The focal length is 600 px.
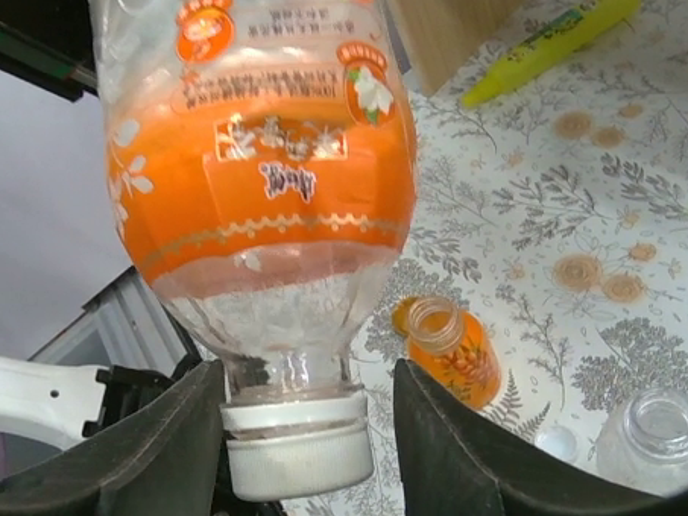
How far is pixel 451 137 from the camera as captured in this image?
69.7 centimetres

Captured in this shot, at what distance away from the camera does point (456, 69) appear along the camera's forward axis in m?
0.76

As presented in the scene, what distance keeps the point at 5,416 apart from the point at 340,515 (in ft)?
0.91

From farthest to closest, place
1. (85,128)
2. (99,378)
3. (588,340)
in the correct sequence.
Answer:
(85,128), (588,340), (99,378)

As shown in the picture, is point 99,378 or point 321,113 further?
point 99,378

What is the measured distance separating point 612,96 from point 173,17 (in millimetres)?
619

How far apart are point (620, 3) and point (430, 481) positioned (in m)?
0.72

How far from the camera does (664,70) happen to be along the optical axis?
63.2 cm

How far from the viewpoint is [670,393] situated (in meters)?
0.26

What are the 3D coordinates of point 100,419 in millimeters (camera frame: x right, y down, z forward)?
(-190, 126, 449)

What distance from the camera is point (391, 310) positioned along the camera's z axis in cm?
59.2

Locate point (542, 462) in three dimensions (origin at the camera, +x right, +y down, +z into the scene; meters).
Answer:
(0.028, 0.029, 0.085)

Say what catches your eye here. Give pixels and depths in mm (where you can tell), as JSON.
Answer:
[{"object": "yellow tube", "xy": [556, 34], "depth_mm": 679}, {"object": "pale cap", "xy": [556, 445]}, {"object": "clear open bottle", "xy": [662, 436]}]

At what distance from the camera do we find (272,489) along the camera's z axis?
11.1cm

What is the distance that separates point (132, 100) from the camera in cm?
11.6

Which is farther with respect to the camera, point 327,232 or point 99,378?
point 99,378

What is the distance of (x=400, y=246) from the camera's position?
0.13 m

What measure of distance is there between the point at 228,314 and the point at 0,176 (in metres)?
0.63
